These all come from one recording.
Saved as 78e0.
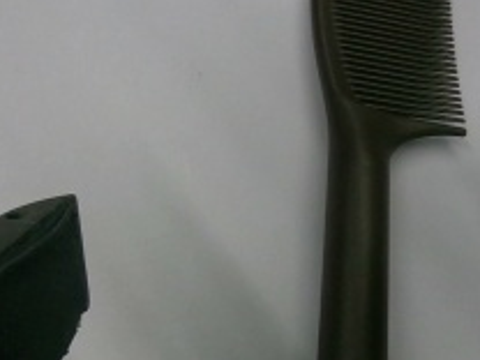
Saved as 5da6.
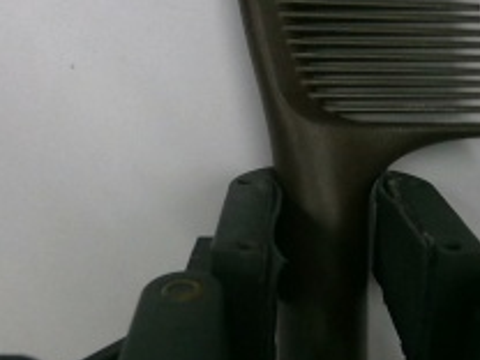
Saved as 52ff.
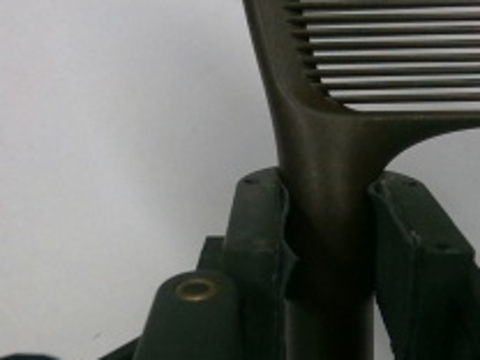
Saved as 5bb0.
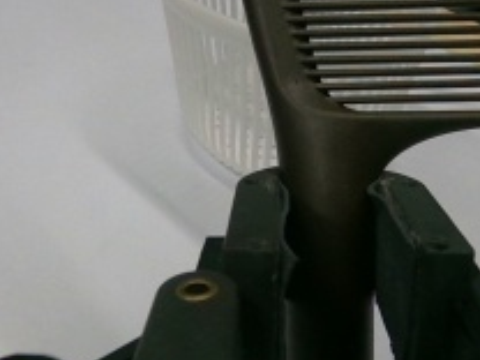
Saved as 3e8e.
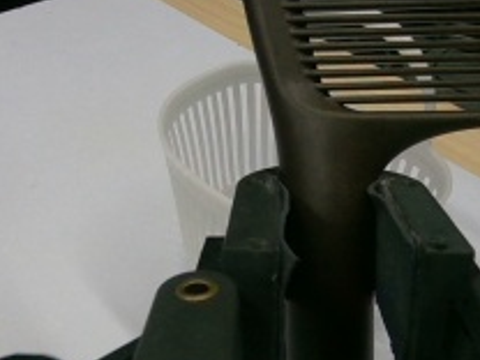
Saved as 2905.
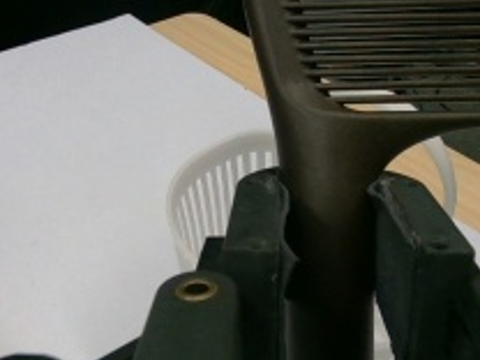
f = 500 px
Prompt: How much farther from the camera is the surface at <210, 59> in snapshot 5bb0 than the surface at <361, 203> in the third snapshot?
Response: 13.7 cm

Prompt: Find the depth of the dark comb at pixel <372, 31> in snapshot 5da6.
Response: 8.7 cm

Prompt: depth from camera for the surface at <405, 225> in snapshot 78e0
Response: 15.2 cm

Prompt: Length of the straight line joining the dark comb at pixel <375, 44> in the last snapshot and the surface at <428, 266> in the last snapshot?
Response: 4.6 cm

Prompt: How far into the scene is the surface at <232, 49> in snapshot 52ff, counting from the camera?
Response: 19.0 cm

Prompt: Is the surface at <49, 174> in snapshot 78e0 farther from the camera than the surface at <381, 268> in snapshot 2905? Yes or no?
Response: Yes

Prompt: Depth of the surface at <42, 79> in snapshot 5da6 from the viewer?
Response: 10.9 cm

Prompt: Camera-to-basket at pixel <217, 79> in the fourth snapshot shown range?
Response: 23.4 cm

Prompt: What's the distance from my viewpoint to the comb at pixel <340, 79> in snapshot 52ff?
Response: 9.1 cm

